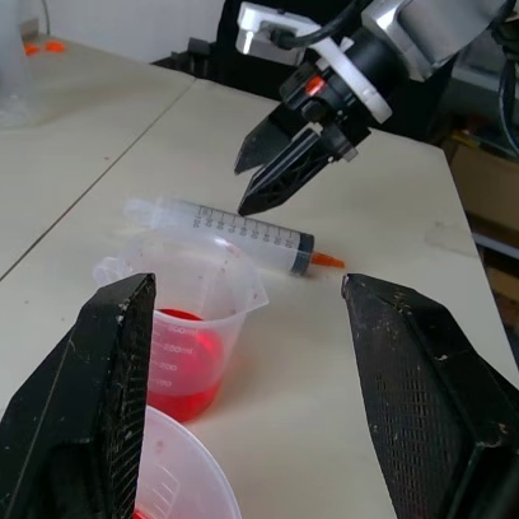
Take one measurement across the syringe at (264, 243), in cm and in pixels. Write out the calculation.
True size ~ 19.7 cm
Opposite edges: (126, 206), (344, 265)
Size in pixels = sqrt((344 - 126)**2 + (265 - 206)**2) = 226 px
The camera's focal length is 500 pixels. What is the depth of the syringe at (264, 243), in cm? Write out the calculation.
Distance = focal length * true size / size in pixels = 500 * 19.7 / 226 = 43.6 cm
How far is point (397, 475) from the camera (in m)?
0.076
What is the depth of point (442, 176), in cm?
67.9
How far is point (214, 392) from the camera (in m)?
0.294
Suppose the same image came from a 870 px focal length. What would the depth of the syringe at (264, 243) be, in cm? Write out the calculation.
Distance = focal length * true size / size in pixels = 870 * 19.7 / 226 = 75.8 cm
